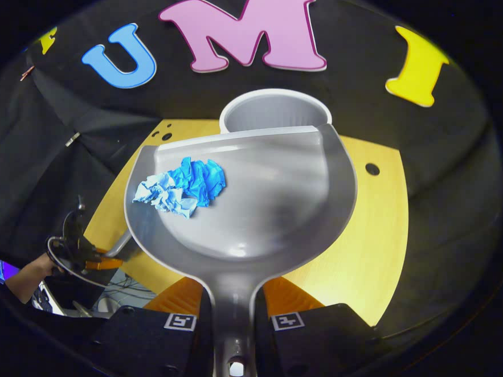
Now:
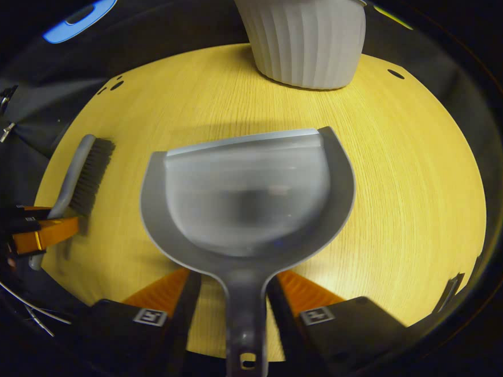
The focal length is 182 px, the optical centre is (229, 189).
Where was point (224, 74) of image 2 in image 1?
hidden
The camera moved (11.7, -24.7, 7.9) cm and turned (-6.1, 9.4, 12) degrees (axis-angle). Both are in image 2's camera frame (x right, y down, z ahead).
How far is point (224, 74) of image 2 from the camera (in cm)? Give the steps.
Same point in image 1: hidden, so can't triangulate
Depth ≈ 27.1 cm
